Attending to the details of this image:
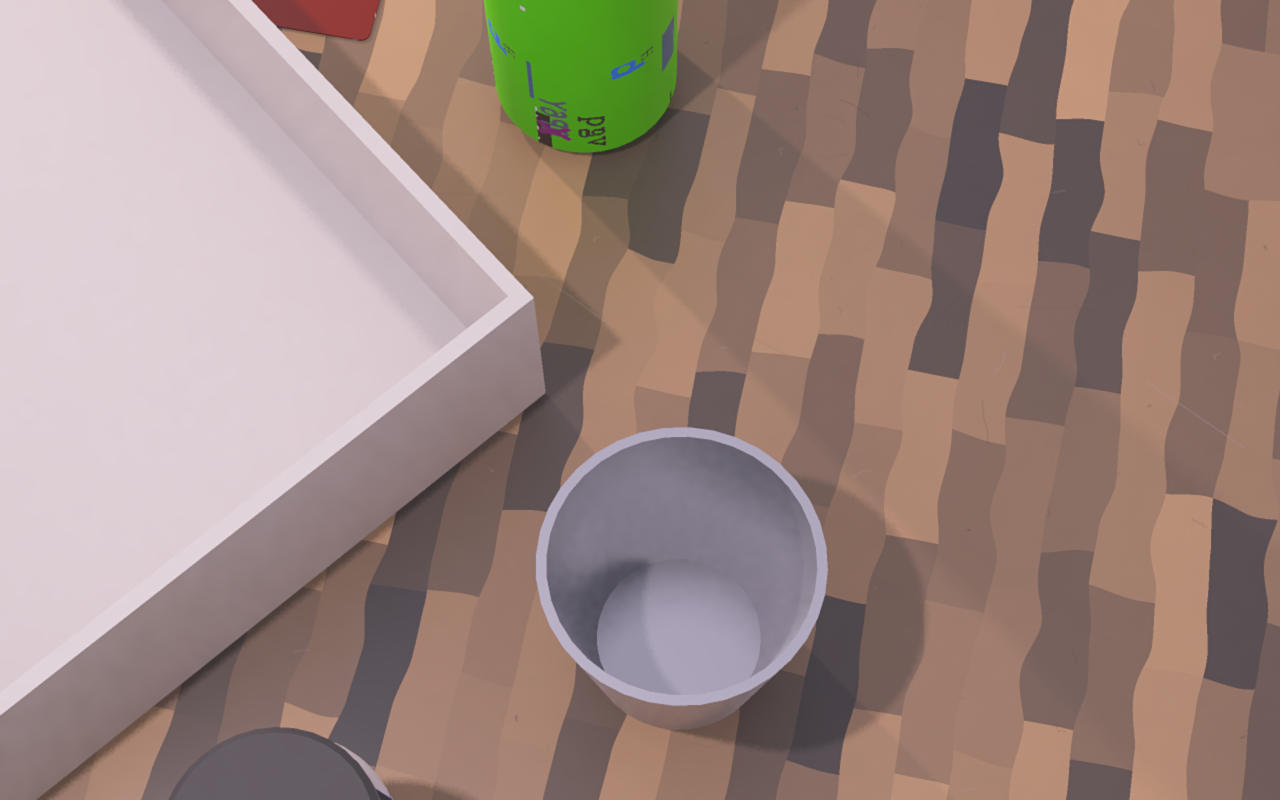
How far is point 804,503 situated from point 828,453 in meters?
0.10

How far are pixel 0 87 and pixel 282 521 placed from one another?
229 millimetres

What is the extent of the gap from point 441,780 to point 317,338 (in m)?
0.16

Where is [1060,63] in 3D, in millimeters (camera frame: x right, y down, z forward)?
(153, -122, 751)

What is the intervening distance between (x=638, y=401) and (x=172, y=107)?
20.2cm

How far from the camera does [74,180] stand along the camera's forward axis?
73.1 centimetres

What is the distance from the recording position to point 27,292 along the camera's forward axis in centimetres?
71.5

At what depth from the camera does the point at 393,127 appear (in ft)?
2.44

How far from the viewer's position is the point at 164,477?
68.8 centimetres

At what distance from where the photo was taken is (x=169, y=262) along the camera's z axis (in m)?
0.72

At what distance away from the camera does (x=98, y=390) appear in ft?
2.30

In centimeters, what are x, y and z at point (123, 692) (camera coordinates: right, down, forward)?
(-15.9, 9.0, 63.5)

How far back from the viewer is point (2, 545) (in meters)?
0.68

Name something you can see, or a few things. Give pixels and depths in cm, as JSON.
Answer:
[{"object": "cup", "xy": [681, 573], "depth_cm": 67.3}]

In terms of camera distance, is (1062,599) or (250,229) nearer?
(1062,599)

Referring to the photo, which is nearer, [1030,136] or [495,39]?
[495,39]

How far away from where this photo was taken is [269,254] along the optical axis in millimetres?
720

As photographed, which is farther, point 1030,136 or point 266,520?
point 1030,136
